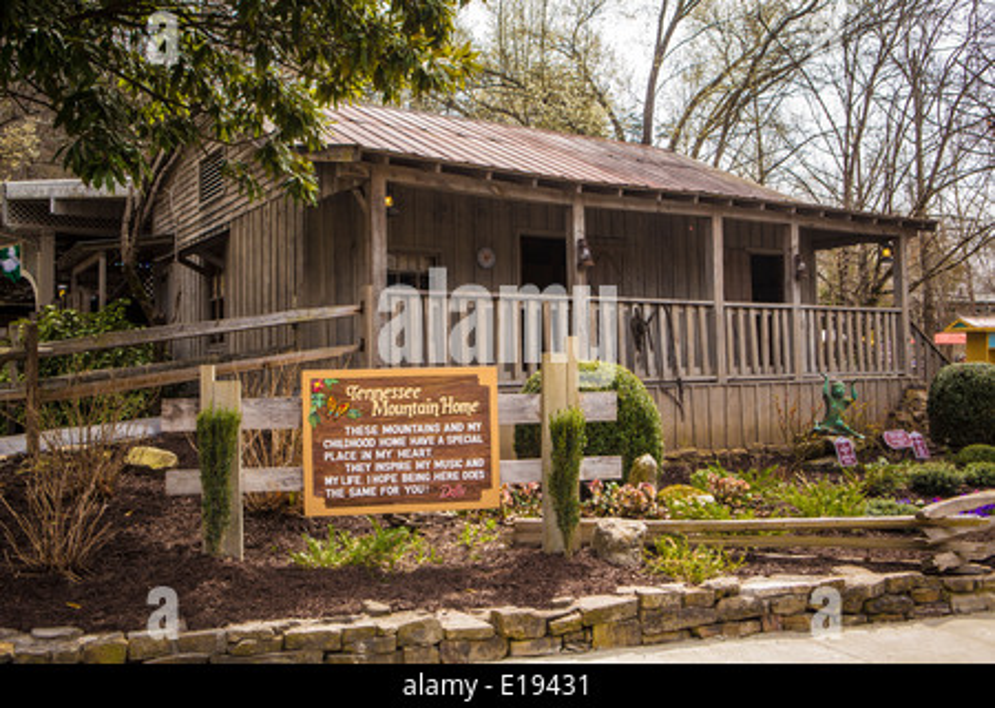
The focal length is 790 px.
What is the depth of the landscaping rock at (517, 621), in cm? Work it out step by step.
Edges: (488, 620), (547, 623)
Physical size ~ 32.8 cm
Size in the image = sqrt((547 - 488)**2 + (623 - 620)**2) = 59 px
Depth = focal length * physical size / size in the image = 790 * 32.8 / 59 = 439.2 cm
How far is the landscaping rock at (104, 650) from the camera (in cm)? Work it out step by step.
Edges: (82, 648), (127, 648)
Physical size ~ 22.2 cm
Size in the image = 127 - 82 = 45 px
Depth = focal length * physical size / size in the image = 790 * 22.2 / 45 = 389.7 cm
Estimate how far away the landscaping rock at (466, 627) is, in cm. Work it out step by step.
Edges: (440, 625), (493, 626)
Physical size ~ 28.8 cm
Size in the image = sqrt((493 - 440)**2 + (626 - 625)**2) = 53 px
Depth = focal length * physical size / size in the image = 790 * 28.8 / 53 = 429.3 cm
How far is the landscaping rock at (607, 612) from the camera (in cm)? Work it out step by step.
Edges: (578, 611), (639, 601)
Physical size ~ 35.4 cm
Size in the image = sqrt((639 - 578)**2 + (611 - 601)**2) = 62 px
Depth = focal length * physical size / size in the image = 790 * 35.4 / 62 = 451.1 cm
